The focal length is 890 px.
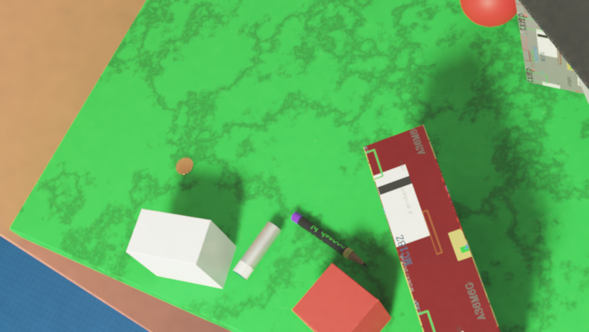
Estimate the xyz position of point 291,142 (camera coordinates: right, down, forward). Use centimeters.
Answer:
(-0.3, -2.7, 102.2)

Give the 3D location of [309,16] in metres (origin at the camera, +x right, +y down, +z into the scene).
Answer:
(0.019, -0.182, 1.094)

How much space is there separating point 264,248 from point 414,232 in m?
0.235

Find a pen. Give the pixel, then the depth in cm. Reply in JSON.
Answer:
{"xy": [326, 238], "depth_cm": 94.3}

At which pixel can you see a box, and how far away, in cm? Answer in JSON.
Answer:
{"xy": [182, 248], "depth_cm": 91.4}

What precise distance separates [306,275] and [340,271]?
83 mm

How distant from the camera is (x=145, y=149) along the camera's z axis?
42.54 inches

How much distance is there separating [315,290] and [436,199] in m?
0.166

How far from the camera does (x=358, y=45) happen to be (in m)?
1.053

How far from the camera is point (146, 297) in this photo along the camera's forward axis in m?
1.397

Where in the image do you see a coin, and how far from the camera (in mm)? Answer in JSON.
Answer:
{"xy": [185, 166], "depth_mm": 1050}

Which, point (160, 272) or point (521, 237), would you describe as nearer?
point (521, 237)

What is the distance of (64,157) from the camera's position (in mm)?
1113

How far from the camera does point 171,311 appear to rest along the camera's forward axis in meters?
1.475

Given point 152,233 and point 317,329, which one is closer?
point 317,329

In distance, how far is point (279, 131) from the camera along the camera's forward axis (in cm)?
103.4

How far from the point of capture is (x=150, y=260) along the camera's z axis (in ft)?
3.079

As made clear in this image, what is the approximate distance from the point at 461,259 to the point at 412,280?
0.044 m

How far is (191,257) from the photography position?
2.970ft
